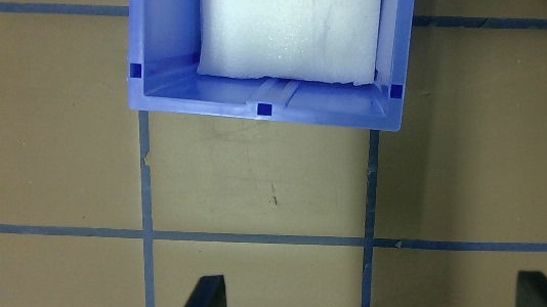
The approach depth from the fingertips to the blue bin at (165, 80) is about 23.1 centimetres.
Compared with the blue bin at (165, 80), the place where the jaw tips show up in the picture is lower.
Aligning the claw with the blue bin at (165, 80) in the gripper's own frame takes 14.8 centimetres to the left and 6.0 centimetres up.
